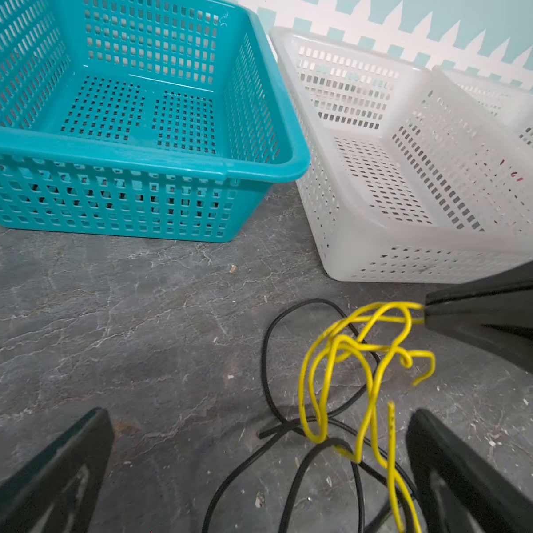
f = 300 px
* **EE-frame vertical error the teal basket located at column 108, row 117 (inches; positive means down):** -2.7
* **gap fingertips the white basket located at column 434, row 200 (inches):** 16.0
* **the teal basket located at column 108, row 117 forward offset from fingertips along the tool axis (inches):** 12.8
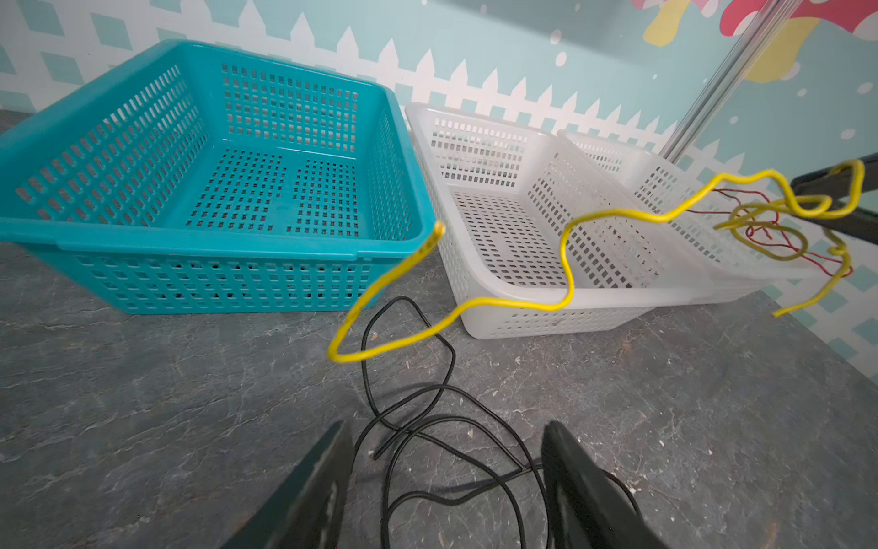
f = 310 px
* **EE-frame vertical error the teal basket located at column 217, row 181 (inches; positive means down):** -0.3
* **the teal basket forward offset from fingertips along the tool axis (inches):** 12.1
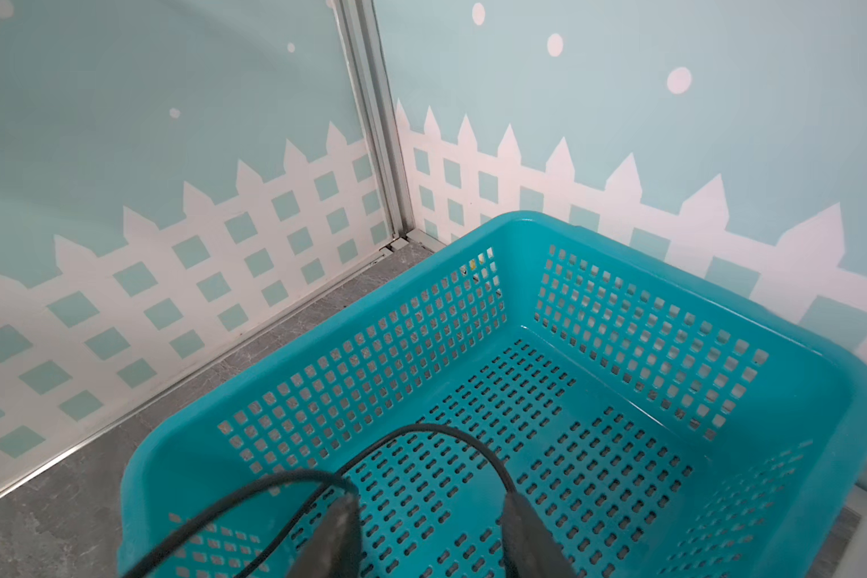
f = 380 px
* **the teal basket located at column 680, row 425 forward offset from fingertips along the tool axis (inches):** 6.0
